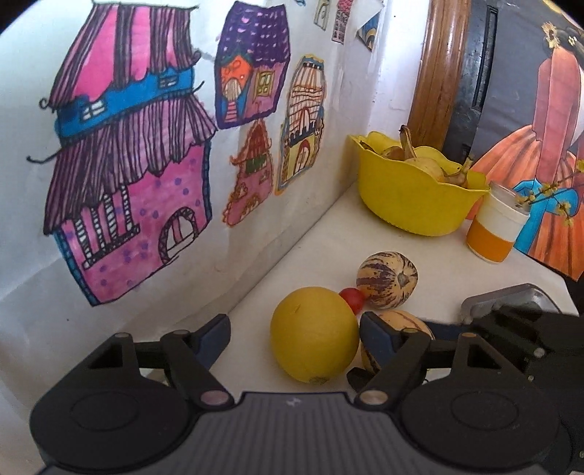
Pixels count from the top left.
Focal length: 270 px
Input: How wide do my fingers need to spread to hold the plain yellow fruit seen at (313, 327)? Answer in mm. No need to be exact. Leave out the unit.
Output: 49
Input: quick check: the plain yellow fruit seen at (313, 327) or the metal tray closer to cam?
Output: plain yellow fruit
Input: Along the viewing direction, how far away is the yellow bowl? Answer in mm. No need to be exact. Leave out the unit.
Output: 301
